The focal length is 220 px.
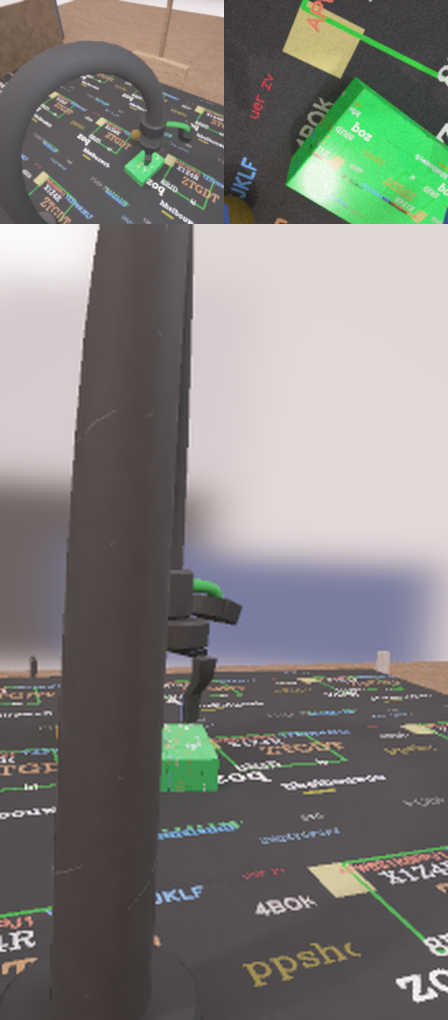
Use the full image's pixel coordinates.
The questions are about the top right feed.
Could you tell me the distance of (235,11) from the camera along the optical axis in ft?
0.401

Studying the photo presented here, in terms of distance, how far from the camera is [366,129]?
4.63 inches

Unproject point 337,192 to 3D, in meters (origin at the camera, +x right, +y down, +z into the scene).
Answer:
(0.001, 0.047, 0.130)

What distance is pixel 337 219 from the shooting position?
0.581 ft

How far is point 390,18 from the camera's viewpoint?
130mm

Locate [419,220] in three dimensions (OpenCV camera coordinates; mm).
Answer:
(50, 66, 140)

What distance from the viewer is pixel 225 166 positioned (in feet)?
0.508

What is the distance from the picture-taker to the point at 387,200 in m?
0.134

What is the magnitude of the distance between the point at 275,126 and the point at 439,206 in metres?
0.111

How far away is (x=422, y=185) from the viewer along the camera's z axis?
0.132 meters

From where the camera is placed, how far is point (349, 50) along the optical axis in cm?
13.4

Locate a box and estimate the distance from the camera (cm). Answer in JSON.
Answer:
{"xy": [387, 173], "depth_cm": 12.8}

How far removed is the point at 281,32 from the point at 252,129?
0.216 ft
